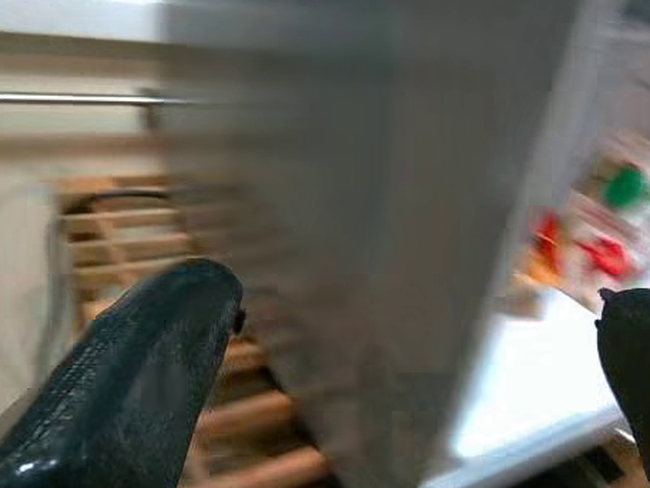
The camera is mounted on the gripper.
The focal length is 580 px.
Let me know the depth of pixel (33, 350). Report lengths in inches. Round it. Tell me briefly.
Somewhere near 24in.
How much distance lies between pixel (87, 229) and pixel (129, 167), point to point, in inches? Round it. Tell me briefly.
Somewhere around 4in.
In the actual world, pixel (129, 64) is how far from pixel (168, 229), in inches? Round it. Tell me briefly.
6in
